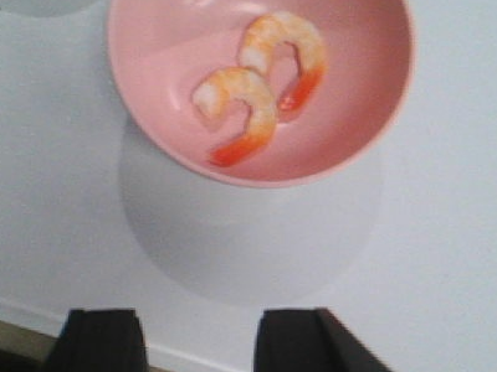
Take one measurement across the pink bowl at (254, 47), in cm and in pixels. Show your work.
Real size ≈ 13.3 cm
Opposite edges: (108, 47), (411, 47)
Size in pixels = 411 − 108 = 303 px
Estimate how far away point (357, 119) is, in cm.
28.1
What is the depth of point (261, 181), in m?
0.25
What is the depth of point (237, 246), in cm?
30.6
